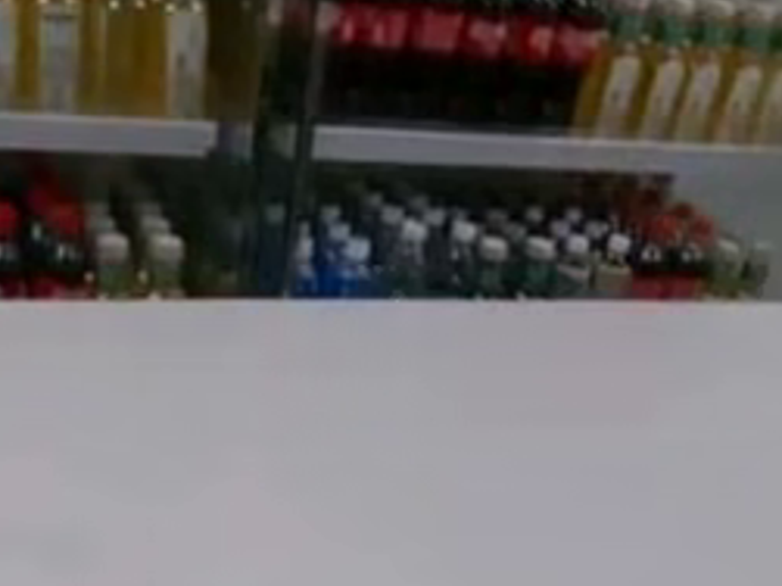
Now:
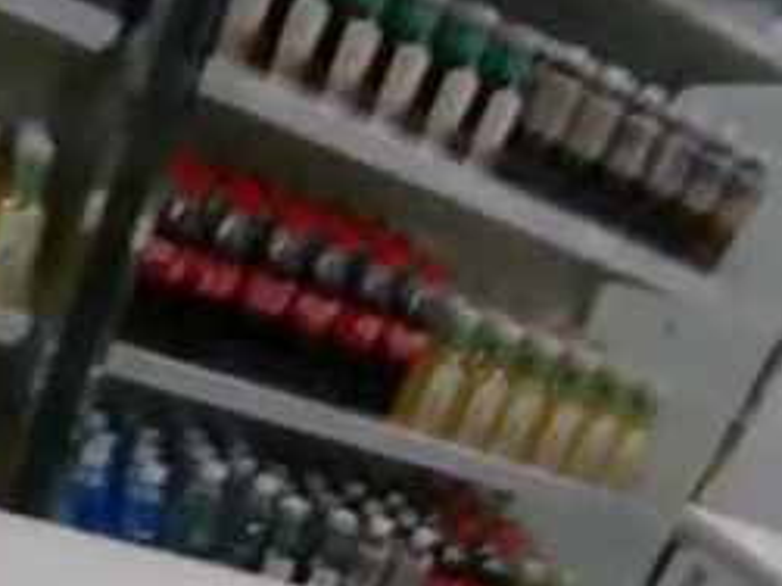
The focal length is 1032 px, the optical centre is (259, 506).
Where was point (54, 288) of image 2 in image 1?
[238, 88]
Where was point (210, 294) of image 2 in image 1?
[384, 48]
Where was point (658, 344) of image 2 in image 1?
out of view
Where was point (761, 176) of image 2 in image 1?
out of view
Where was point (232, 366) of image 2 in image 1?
[414, 119]
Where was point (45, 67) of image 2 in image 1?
out of view
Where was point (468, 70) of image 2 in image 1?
out of view
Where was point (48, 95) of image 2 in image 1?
out of view
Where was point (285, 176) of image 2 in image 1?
out of view
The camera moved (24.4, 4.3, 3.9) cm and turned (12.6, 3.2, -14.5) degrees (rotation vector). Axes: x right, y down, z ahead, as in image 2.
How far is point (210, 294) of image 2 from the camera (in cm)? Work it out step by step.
In image 1: (384, 48)
Lens distortion: small
Without the rotation = (384, 48) rotated by (-12.6, -3.2, 14.5) degrees = (395, 334)
Shift in x = 395 - 210 = 185 px
Pixels from centre = 395 - 259 = 136 px
Depth = (focal length * move right - pixels from centre * move ahead) / shift = (1032 * 24.4 - 136 * 3.9) / 185 = (25180.8 - 530.4) / 185 = 24650.4 / 185 = 133.2 cm
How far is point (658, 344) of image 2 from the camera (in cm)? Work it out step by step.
In image 1: out of view, so can't triangulate
Estimated depth: about 169.2 cm
